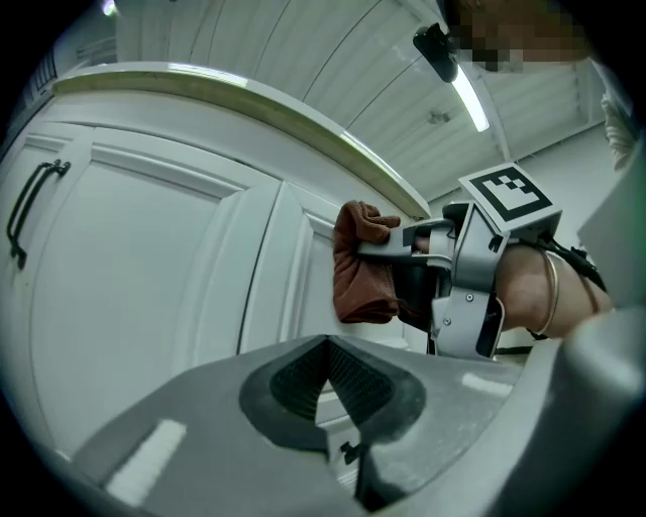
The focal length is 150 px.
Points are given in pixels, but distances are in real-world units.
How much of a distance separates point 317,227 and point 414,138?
255.8cm

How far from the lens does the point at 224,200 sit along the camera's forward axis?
128 mm

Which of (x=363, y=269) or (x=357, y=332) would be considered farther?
(x=357, y=332)

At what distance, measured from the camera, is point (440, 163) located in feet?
6.007

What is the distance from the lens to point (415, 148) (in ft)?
5.823

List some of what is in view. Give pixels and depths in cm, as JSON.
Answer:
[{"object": "cloth", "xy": [361, 278], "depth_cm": 15.3}]

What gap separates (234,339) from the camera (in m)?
0.106

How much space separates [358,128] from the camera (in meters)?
1.726

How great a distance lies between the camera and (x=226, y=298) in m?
0.111

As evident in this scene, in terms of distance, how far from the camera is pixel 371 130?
5.606 ft

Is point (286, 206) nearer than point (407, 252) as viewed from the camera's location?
No

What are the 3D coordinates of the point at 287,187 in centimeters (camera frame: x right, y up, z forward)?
(-4.3, 8.3, 16.6)

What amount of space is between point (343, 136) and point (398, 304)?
25.1 centimetres

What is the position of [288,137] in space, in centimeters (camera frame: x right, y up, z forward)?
(-5.3, 18.0, 18.9)

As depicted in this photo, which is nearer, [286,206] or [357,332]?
[286,206]

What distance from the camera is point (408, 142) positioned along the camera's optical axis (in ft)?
5.644

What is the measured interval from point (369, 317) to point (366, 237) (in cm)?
8.2

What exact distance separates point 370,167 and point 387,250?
183 millimetres
